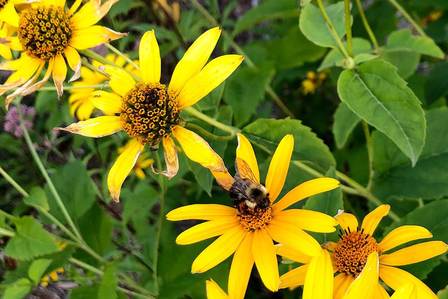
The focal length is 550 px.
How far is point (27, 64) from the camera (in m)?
0.185
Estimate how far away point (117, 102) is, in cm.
17.3
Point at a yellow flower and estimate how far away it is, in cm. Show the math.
Position in the image: (158, 106)
Opposite edges: (107, 178), (220, 32)
Span in the image = √((220 − 107)² + (178 − 32)²) = 185 px
Actual span ≈ 5.6 cm
Distance from the camera = focal length × actual span / span in the image = 550 × 5.6 / 185 = 16.6 cm
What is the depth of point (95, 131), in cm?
16.5
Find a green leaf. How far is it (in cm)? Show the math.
Position in the image: (385, 104)
Opposite edges: (350, 69), (422, 146)
Span in the image = √((422 − 350)² + (146 − 69)²) = 105 px
Actual span ≈ 3.3 cm
Distance from the camera = focal length × actual span / span in the image = 550 × 3.3 / 105 = 17.3 cm
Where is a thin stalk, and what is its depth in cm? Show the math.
Position in the image: (46, 175)
Opposite edges: (18, 106), (79, 239)
Span in the image = √((79 − 18)² + (239 − 106)²) = 146 px
Actual span ≈ 5.4 cm
Distance from the camera = focal length × actual span / span in the image = 550 × 5.4 / 146 = 20.3 cm
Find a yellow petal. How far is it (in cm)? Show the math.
Position in the image: (201, 212)
Opposite edges: (167, 214), (236, 210)
Span in the image = √((236 − 167)² + (214 − 210)²) = 69 px
Actual span ≈ 2.1 cm
Distance from the camera = focal length × actual span / span in the image = 550 × 2.1 / 69 = 16.7 cm
